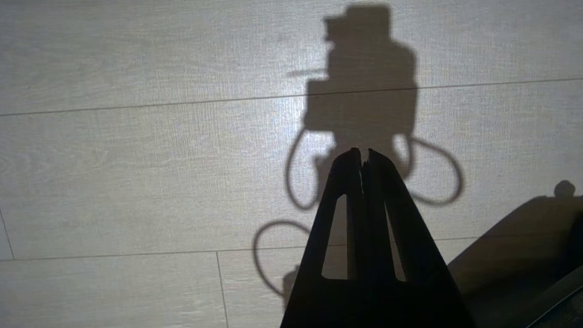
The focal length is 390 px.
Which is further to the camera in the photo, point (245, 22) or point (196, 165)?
point (196, 165)

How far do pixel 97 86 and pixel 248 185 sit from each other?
0.717 feet

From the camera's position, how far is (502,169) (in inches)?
18.60

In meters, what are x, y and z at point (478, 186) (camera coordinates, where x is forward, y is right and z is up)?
(0.480, 0.238, -0.029)

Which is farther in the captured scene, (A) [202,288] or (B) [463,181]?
(A) [202,288]

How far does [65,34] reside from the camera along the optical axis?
49.9cm

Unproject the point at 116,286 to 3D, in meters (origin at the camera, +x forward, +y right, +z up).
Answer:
(0.572, -0.245, -0.173)

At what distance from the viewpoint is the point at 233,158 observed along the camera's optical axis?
50.8cm

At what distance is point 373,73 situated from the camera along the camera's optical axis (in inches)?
18.37

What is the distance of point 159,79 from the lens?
0.497 meters

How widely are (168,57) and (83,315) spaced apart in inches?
15.53

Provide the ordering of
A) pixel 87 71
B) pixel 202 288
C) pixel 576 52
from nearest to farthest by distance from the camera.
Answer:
pixel 576 52 → pixel 87 71 → pixel 202 288

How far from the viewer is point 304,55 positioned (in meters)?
0.471

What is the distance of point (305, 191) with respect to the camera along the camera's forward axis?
1.662 feet

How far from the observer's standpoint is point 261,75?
1.582 ft

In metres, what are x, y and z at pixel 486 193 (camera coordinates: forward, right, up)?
(0.481, 0.248, -0.037)

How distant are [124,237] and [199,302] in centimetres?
13.6

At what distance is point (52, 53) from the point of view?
50.6 cm

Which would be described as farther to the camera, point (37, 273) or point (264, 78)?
point (37, 273)

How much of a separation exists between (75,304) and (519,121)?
0.654 metres

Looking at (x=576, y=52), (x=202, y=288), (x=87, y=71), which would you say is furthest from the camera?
(x=202, y=288)

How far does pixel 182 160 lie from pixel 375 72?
10.43 inches

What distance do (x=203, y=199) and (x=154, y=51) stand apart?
0.189 metres
